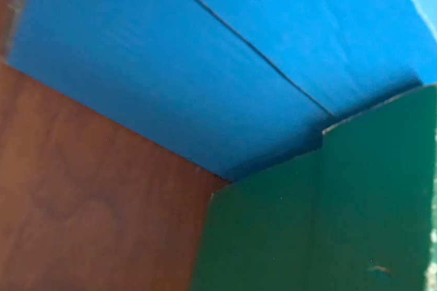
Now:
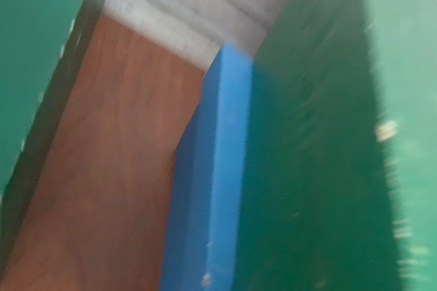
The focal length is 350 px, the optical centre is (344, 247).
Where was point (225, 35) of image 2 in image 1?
out of view
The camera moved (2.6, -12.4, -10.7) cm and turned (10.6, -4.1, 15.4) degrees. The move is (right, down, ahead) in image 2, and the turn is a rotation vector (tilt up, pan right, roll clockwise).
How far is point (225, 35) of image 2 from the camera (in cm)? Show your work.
Match in image 1: out of view, so can't triangulate
Depth ≈ 40.9 cm
